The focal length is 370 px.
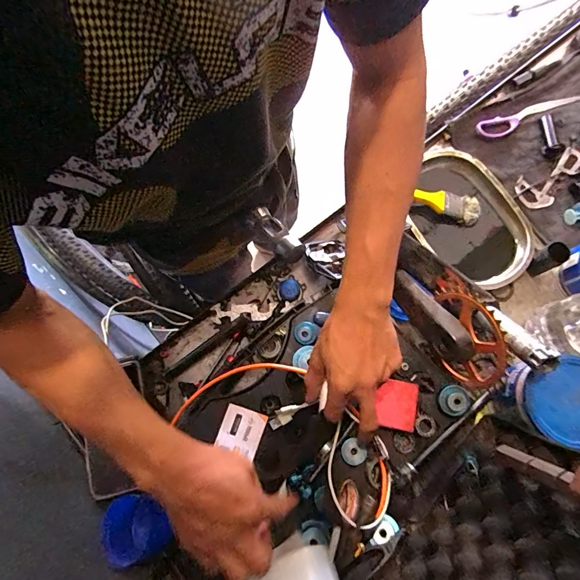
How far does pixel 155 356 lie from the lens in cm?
52.2

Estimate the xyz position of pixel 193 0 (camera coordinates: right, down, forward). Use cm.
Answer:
(-5.4, -16.2, 20.5)

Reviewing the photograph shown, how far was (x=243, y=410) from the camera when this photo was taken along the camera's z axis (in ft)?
1.45

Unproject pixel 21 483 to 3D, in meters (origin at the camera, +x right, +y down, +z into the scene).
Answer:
(-0.280, 0.201, 0.381)

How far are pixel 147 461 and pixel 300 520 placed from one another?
205mm

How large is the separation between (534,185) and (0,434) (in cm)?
79.0

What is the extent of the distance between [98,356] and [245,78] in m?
0.30

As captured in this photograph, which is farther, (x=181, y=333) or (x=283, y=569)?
(x=181, y=333)

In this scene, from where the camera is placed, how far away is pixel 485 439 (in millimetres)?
435

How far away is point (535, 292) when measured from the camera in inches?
21.24

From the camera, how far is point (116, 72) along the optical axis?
0.692ft

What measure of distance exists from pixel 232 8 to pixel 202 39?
2.5cm

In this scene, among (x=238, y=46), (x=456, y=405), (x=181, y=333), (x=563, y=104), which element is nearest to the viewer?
(x=238, y=46)

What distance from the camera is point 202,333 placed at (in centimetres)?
53.1

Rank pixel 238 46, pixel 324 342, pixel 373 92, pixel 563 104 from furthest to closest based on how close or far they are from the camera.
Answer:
pixel 563 104 > pixel 324 342 > pixel 373 92 > pixel 238 46

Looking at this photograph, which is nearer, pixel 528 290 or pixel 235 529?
pixel 235 529

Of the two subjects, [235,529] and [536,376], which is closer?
[235,529]

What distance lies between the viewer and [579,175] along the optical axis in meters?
0.57

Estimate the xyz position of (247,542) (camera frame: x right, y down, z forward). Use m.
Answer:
(-0.041, 0.247, 0.358)

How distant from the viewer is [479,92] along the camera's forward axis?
3.171ft

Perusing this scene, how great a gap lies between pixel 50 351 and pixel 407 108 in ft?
1.36

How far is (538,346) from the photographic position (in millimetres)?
404

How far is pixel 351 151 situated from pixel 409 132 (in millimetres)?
60
